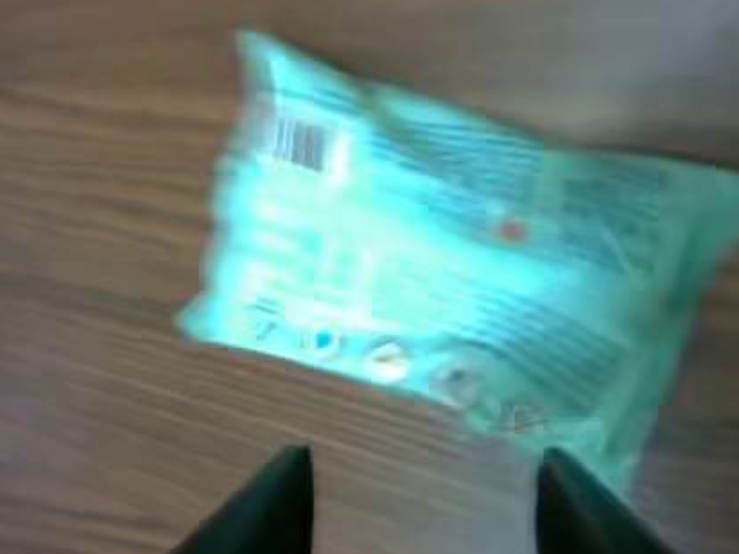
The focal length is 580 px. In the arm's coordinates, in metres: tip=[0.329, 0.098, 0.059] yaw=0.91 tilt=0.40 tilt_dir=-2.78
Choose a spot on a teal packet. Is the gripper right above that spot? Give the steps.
Teal packet: pixel (456, 269)
Where the gripper would land: (509, 346)
Error right in the image ≈ -0.015 m
Error up in the image ≈ 0.020 m
Image right, in the arm's axes = (cos(yaw), sin(yaw)) = (cos(0.91), sin(0.91)) = (0.614, 0.790)
Image up, in the arm's axes = (-sin(yaw), cos(yaw)) = (-0.790, 0.614)
Move = error right × image right + error up × image up = -0.015 × (0.614, 0.790) + 0.020 × (-0.790, 0.614) = (-0.025, 0.000) m
New position = tip + move = (0.329, 0.098) + (-0.025, 0.000) = (0.304, 0.098) m
Length of the move = √((-0.025)² + 0.000²) = 0.025 m
Lined up (within 0.02 m)? 0.025 ≥ 0.02, so no
